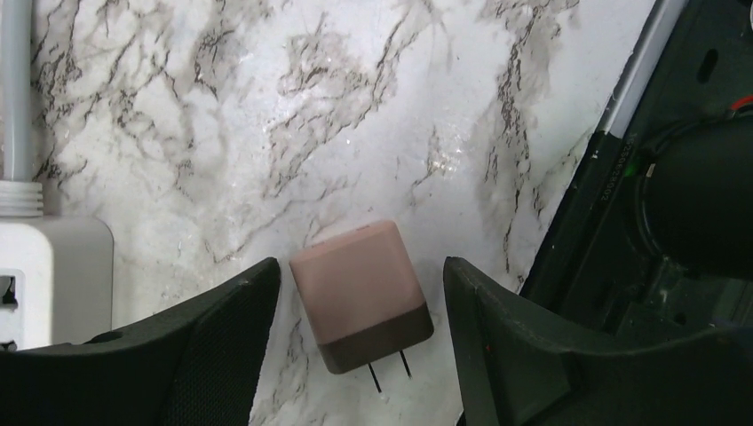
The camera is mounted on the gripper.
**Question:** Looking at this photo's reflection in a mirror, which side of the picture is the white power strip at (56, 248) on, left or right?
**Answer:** right

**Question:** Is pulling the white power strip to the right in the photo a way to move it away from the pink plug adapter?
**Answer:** no

